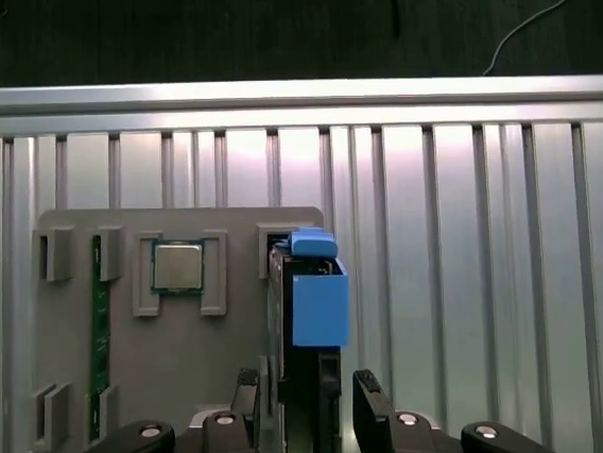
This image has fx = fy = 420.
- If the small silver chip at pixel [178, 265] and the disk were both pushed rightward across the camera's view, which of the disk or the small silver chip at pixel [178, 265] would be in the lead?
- The disk.
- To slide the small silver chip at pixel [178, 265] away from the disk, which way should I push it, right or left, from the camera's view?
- Left.
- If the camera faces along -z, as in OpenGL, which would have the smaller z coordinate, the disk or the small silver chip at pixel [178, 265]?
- The small silver chip.
